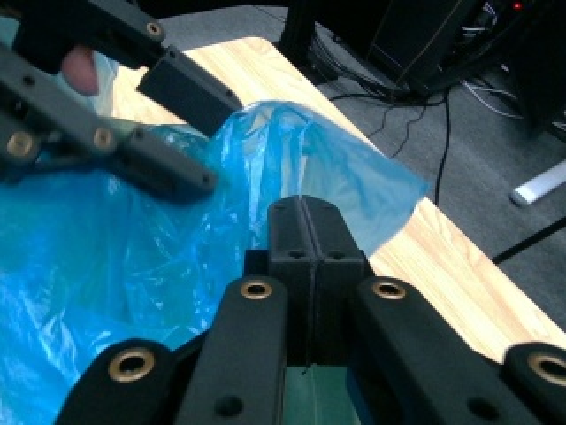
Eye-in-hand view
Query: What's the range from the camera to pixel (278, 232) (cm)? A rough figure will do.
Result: 9 cm
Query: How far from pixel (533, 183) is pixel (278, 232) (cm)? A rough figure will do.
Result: 163 cm
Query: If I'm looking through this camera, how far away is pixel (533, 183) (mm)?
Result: 1438 mm
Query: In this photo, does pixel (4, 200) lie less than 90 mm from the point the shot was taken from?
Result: No
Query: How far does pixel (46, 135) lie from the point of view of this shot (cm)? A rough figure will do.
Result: 11 cm
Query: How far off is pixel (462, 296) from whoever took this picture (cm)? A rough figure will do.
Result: 39 cm
